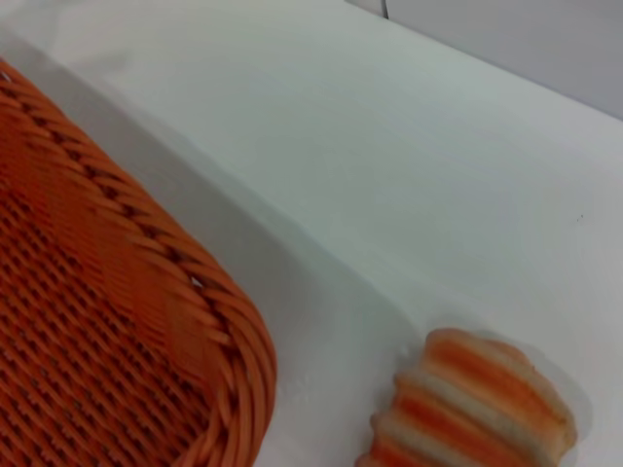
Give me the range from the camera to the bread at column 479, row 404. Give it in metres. 0.219 metres.
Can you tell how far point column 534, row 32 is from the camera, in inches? 12.0 inches.
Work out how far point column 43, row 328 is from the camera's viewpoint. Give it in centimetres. 26.9 centimetres.
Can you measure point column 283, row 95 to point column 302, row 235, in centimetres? 9.6 centimetres.
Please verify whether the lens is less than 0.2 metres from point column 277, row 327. No.
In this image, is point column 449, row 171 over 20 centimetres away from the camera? Yes.
